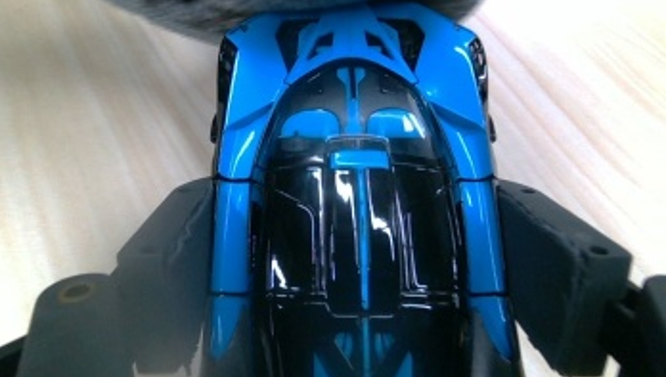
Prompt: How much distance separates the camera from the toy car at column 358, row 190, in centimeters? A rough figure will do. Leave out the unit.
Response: 8

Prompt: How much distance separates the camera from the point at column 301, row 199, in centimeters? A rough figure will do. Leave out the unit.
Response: 8

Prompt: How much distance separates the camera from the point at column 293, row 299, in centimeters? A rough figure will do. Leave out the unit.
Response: 8

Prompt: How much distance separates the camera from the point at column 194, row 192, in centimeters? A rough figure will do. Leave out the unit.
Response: 8

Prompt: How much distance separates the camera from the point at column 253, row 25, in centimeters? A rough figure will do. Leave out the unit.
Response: 9

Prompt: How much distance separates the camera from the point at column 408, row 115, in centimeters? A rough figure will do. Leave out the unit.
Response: 9

